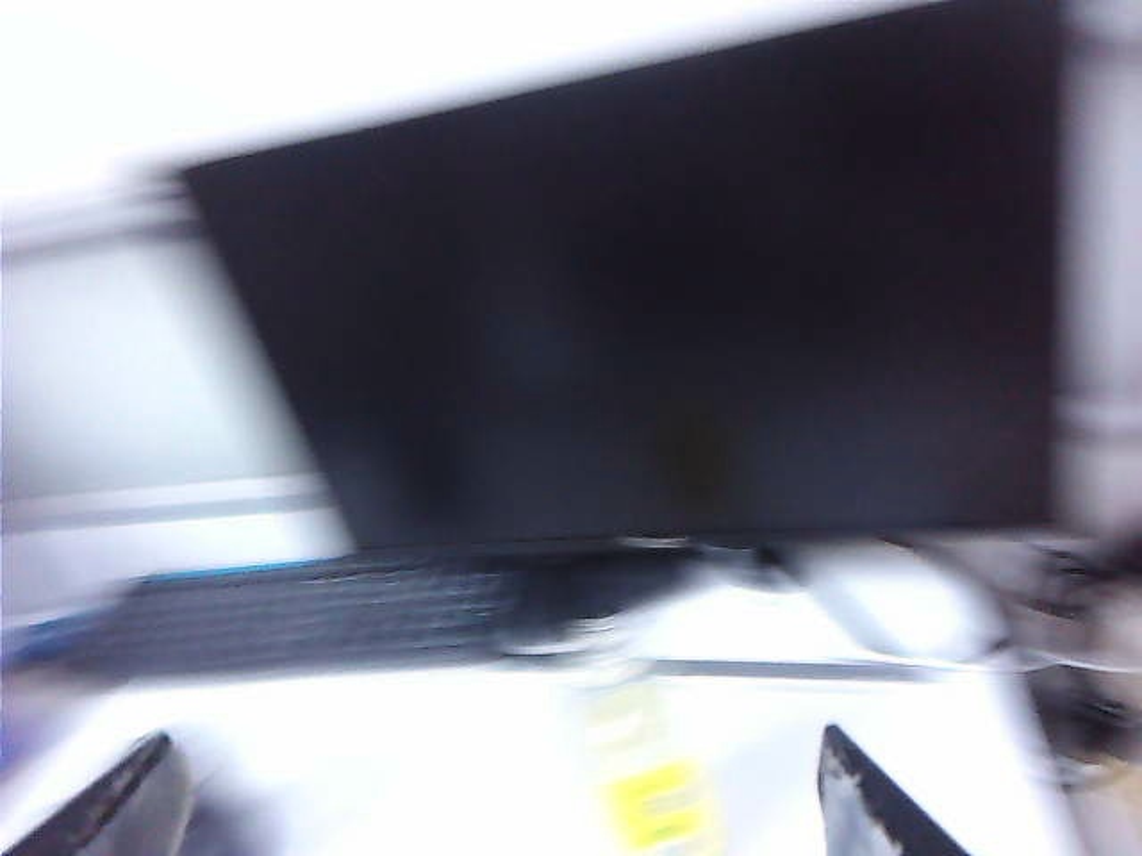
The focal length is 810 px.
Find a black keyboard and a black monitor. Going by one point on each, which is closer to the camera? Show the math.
Black keyboard: at (354, 610), depth: about 69.5 cm
Black monitor: at (719, 293), depth: about 47.3 cm
Depths: 47.3 < 69.5
Closer: black monitor
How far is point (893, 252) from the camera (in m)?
0.439
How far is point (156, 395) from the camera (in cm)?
75.1
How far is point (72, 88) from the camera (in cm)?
60.4
